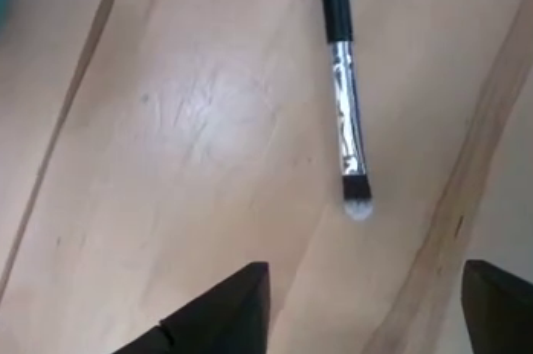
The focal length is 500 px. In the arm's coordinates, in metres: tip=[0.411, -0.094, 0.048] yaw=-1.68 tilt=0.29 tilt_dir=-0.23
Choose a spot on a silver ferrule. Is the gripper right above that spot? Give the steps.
Silver ferrule: at (341, 48)
Where the gripper would land: (356, 246)
Gap right in the picture ≈ -0.006 m
Gap up in the picture ≈ 0.062 m
Picture right, in the arm's axes = (cos(yaw), sin(yaw)) = (cos(-1.68), sin(-1.68)) = (-0.109, -0.994)
Picture up, in the arm's axes = (-sin(yaw), cos(yaw)) = (0.994, -0.109)
Move = gap right × picture right + gap up × picture up = -0.006 × (-0.109, -0.994) + 0.062 × (0.994, -0.109) = (0.062, -0.001) m
New position = tip + move = (0.411, -0.094) + (0.062, -0.001) = (0.473, -0.095) m
Length of the move = √(0.062² + (-0.001)²) = 0.062 m
Lined up (within 0.02 m)? 0.062 ≥ 0.02, so no
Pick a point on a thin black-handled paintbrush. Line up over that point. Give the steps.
Thin black-handled paintbrush: at (358, 197)
Where the gripper would land: (356, 246)
Gap right in the picture ≈ 0.000 m
Gap up in the picture ≈ 0.016 m
Picture right, in the arm's axes = (cos(yaw), sin(yaw)) = (cos(-1.68), sin(-1.68)) = (-0.109, -0.994)
Picture up, in the arm's axes = (-sin(yaw), cos(yaw)) = (0.994, -0.109)
Move = gap right × picture right + gap up × picture up = 0.000 × (-0.109, -0.994) + 0.016 × (0.994, -0.109) = (0.016, -0.002) m
New position = tip + move = (0.411, -0.094) + (0.016, -0.002) = (0.427, -0.096) m
Length of the move = √(0.016² + (-0.002)²) = 0.016 m
Lined up to begin with (within 0.02 m)? 0.016 < 0.02, so yes
